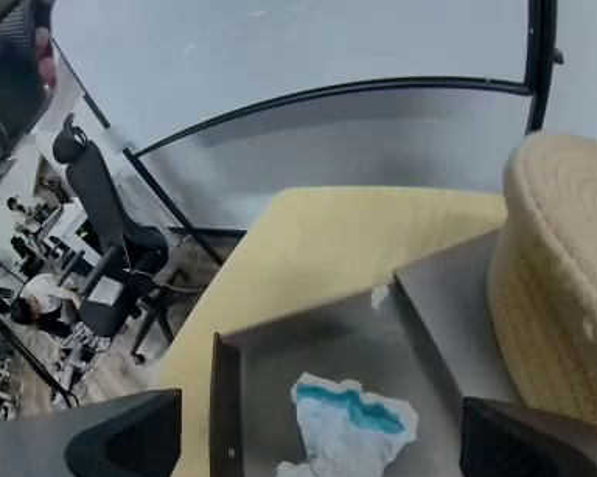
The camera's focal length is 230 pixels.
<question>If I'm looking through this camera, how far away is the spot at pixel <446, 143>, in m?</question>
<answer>The spot at pixel <446, 143> sits about 0.622 meters away.</answer>
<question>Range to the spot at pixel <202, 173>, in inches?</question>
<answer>Close to 49.9 inches.</answer>
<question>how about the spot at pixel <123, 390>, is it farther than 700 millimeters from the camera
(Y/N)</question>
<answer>Y</answer>
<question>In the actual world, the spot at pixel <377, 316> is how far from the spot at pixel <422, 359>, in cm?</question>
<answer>About 5.3 centimeters, straight-line.</answer>
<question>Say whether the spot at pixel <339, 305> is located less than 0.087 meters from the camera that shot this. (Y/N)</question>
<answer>N</answer>
